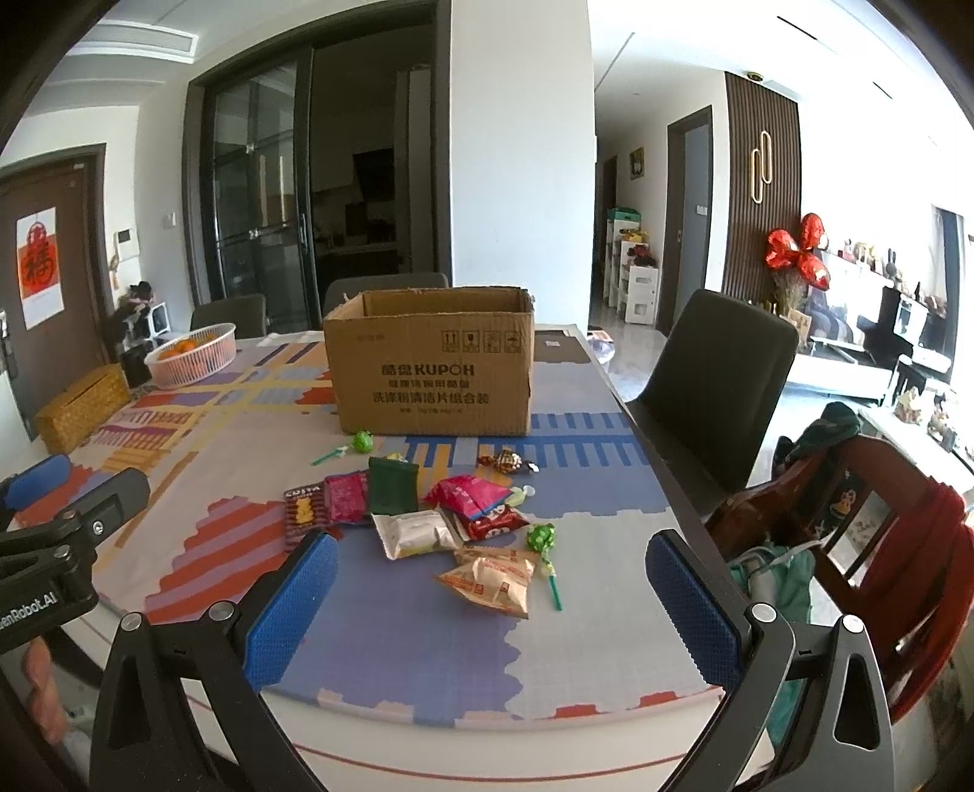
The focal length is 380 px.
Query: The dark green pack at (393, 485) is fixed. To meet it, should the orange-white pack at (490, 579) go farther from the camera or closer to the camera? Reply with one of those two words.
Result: Farther
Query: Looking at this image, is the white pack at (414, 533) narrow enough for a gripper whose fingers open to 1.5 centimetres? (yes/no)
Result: No
